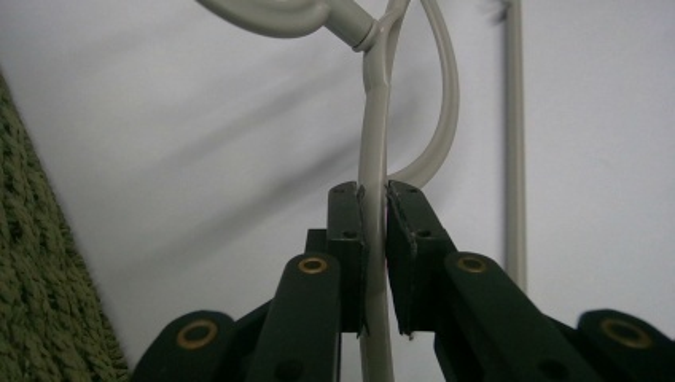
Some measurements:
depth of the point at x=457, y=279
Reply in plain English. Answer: The camera is 0.07 meters from the point at x=457, y=279.
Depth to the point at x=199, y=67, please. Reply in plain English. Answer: The point at x=199, y=67 sits about 0.19 meters away.
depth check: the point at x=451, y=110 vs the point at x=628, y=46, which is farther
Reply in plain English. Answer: The farther one is the point at x=628, y=46.
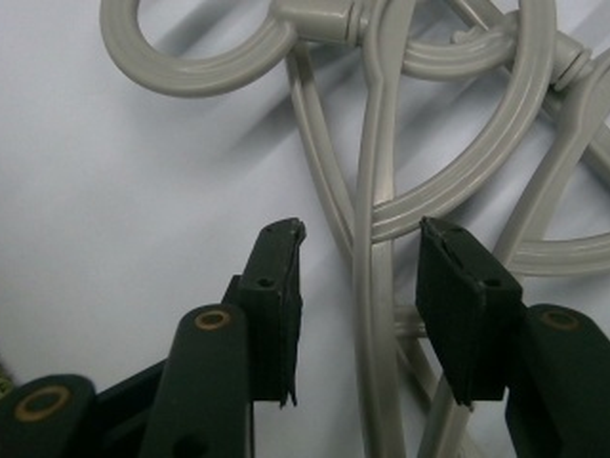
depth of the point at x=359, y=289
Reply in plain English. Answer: The camera is 0.09 meters from the point at x=359, y=289.
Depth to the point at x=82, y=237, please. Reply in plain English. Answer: The point at x=82, y=237 sits about 0.15 meters away.
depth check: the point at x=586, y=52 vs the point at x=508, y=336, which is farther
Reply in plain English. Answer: The farther one is the point at x=586, y=52.
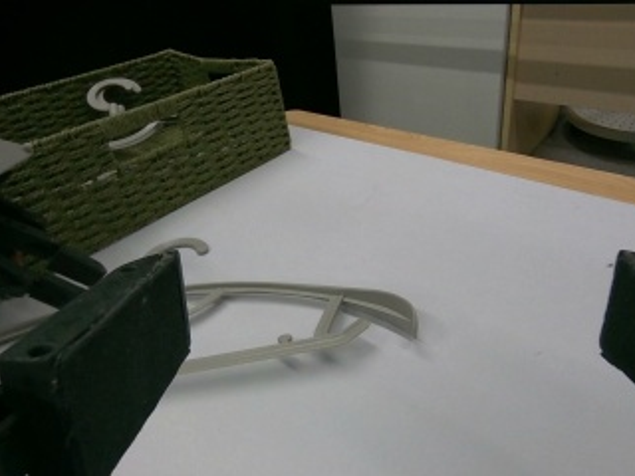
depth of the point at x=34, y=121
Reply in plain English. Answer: The camera is 0.61 meters from the point at x=34, y=121.
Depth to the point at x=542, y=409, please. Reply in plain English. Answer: The point at x=542, y=409 sits about 0.24 meters away.
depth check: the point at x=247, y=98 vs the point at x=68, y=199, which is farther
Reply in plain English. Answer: The farther one is the point at x=247, y=98.
